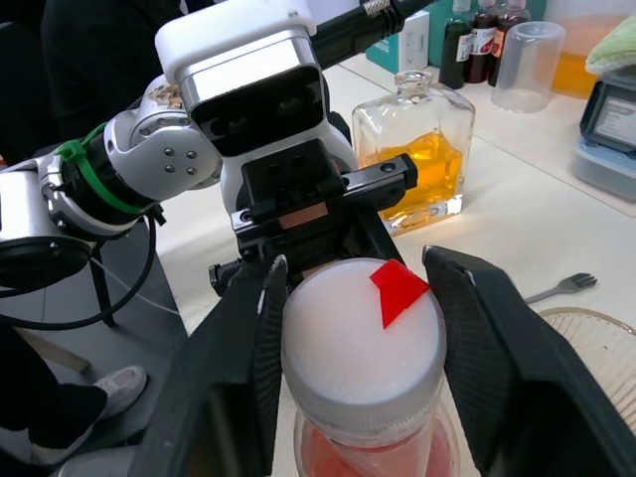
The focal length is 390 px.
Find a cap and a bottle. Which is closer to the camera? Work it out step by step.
Cap: pixel (365, 380), depth ≈ 7.5 cm
Bottle: pixel (458, 34), depth ≈ 51.9 cm
Comparison: 7.5 < 51.9
Closer to the camera: cap
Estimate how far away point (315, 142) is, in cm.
14.8
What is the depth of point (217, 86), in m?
0.11
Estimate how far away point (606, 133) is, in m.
0.37
